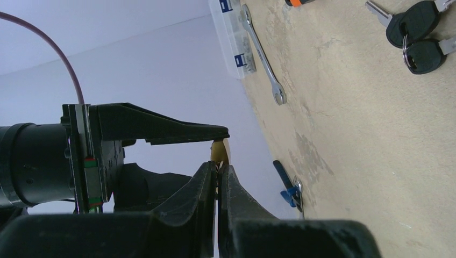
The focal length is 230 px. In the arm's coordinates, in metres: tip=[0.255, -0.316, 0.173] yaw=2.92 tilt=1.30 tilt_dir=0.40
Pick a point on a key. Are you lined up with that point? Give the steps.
Key: pixel (425, 54)
Where the gripper would land if lowered straight down: (439, 92)
Offset right in the image ≈ -0.026 m
Offset up in the image ≈ 0.008 m
Image right, in the arm's axes = (cos(yaw), sin(yaw)) = (cos(2.92), sin(2.92)) = (-0.976, 0.220)
Image up, in the arm's axes = (-sin(yaw), cos(yaw)) = (-0.220, -0.976)
Move = offset right * image right + offset up * image up = -0.026 * (-0.976, 0.220) + 0.008 * (-0.220, -0.976) = (0.024, -0.014) m
Target = tip + move = (0.255, -0.316) + (0.024, -0.014) = (0.279, -0.330) m
Distance to move = sqrt(0.024^2 + (-0.014)^2) = 0.028 m
Lined up (within 0.02 m)? 0.028 >= 0.02, so no
